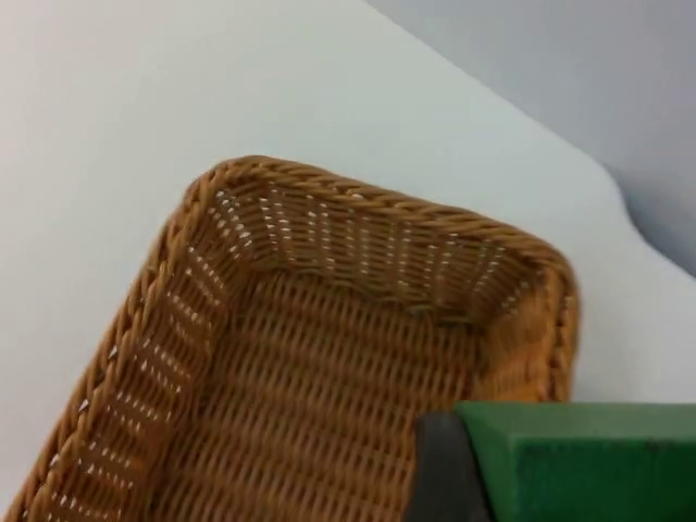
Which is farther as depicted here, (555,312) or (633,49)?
(633,49)

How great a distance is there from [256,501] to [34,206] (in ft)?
0.73

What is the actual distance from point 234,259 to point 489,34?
213mm

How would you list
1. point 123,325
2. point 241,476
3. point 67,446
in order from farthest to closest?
point 241,476 → point 123,325 → point 67,446

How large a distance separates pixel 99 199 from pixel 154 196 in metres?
0.03

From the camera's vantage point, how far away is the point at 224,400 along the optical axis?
1.089ft

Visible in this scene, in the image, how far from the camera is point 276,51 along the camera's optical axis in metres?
0.45

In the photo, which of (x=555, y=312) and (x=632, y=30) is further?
(x=632, y=30)

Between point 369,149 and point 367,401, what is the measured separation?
0.17 m

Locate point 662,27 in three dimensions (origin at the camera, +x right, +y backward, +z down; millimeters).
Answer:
(153, -324, -123)

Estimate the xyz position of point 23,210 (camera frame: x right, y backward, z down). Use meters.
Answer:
(-0.191, -0.396, -0.041)

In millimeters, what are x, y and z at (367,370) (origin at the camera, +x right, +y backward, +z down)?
(10, -339, 46)

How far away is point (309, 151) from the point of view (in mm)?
415

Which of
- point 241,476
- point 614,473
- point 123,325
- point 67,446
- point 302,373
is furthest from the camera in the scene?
point 302,373

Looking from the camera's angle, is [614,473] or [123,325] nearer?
[614,473]

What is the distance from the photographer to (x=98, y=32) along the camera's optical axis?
0.46 meters

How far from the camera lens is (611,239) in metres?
0.39

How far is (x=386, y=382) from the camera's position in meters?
0.34

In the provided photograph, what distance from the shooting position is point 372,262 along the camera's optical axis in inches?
13.75

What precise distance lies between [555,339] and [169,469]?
18.7 cm

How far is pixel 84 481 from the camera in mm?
275

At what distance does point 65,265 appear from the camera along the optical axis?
0.38 meters

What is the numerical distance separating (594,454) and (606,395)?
0.933ft
